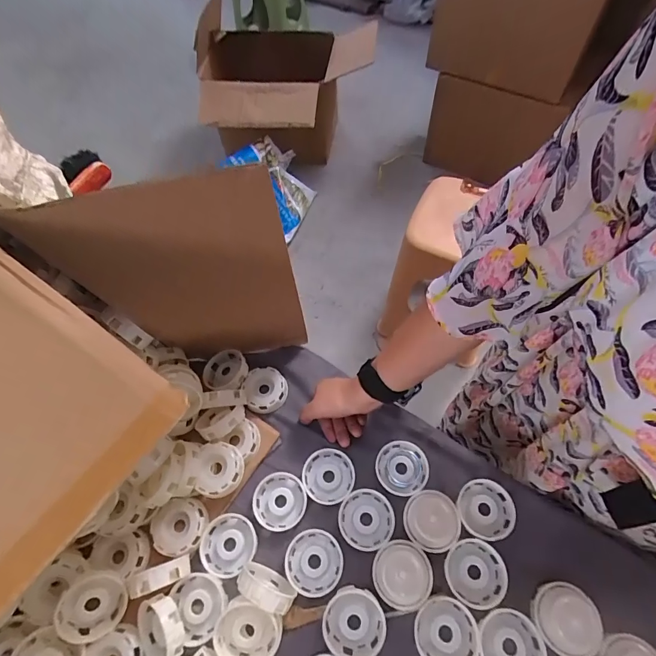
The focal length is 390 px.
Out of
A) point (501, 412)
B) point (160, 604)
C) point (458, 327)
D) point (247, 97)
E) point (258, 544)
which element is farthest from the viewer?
point (247, 97)

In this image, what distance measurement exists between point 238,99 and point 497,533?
44.35 inches

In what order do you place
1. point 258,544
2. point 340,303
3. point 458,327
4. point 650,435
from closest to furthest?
1. point 650,435
2. point 458,327
3. point 258,544
4. point 340,303

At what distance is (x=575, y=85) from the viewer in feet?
4.25

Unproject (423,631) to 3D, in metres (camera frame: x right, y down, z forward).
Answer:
(0.097, 0.308, 0.392)

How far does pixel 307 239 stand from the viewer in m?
1.24

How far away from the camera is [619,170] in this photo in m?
0.21

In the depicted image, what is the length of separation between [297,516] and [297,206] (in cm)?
93.8

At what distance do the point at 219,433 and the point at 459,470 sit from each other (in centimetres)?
29.3

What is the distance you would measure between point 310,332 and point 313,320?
0.04 metres

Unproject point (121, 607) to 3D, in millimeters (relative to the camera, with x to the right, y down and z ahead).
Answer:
(-216, 294, 406)

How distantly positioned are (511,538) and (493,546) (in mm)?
23

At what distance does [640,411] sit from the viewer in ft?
0.77

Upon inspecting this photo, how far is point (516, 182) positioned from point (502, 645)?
1.422ft

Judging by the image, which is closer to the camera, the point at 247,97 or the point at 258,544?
the point at 258,544

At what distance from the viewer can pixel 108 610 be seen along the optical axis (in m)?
0.40

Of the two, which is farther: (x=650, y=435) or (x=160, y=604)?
(x=160, y=604)

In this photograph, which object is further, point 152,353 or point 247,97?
point 247,97

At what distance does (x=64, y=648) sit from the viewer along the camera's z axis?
0.38m

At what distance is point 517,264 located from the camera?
0.29 metres

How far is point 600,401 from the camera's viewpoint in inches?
10.45

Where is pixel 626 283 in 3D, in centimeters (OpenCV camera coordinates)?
(18.1, -2.7, 23.4)

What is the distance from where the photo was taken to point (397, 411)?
0.50 m
